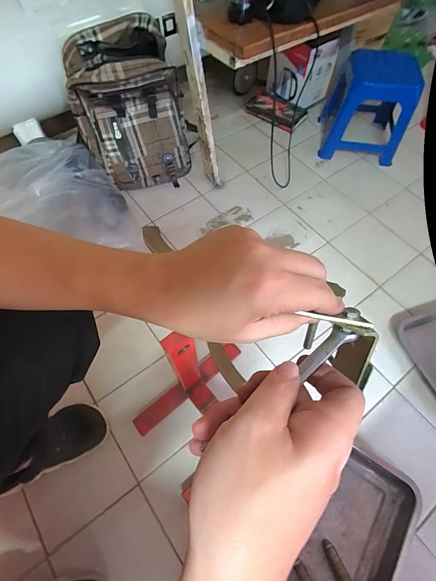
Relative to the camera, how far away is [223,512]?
0.11 m

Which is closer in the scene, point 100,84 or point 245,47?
point 245,47

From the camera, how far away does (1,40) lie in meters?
0.67

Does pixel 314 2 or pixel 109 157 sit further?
pixel 109 157

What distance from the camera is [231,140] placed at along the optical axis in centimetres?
110.1

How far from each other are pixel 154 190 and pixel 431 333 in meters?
0.94

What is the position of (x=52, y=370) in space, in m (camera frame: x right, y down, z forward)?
(-0.225, 0.109, 0.383)

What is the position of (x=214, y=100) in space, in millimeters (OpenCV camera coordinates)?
(-14, -782, 1208)

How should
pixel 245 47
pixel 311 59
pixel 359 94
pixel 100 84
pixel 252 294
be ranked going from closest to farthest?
pixel 252 294 < pixel 245 47 < pixel 100 84 < pixel 359 94 < pixel 311 59

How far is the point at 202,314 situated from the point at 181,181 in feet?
3.06

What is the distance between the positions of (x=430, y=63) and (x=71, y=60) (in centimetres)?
139.0

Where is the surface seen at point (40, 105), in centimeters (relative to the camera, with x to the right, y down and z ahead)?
(-50.5, -52.5, 82.0)

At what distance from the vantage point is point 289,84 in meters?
1.09

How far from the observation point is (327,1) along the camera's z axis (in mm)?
839

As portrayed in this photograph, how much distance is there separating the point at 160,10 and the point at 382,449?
1.28 m

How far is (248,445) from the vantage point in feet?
0.41

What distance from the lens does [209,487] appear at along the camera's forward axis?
120mm

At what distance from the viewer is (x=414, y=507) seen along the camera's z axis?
1.745 ft

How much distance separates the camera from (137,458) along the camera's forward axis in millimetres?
615

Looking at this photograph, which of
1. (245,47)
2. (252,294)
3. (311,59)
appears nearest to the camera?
(252,294)

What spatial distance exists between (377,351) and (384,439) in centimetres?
20.2

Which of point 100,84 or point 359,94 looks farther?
point 359,94

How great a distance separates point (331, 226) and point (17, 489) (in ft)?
3.34
